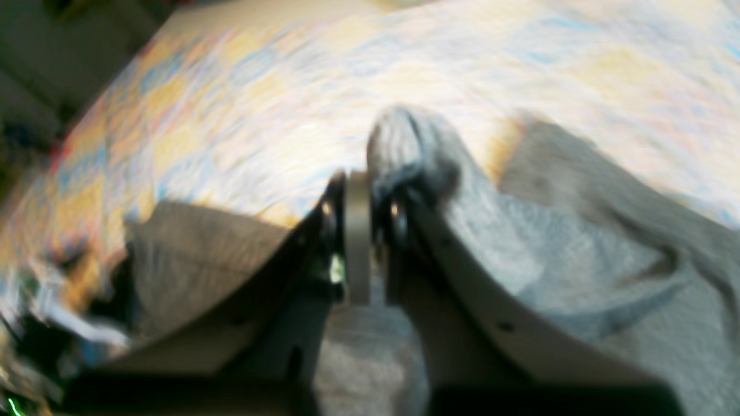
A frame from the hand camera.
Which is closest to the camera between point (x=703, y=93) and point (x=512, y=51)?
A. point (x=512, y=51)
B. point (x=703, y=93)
B
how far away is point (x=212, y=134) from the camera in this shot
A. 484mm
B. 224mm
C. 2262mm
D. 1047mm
A
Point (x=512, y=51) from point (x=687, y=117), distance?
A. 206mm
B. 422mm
A
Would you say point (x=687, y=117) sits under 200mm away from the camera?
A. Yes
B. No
B
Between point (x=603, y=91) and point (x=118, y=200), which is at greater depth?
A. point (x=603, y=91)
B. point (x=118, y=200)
B
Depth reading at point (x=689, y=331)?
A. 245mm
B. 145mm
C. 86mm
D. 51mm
A
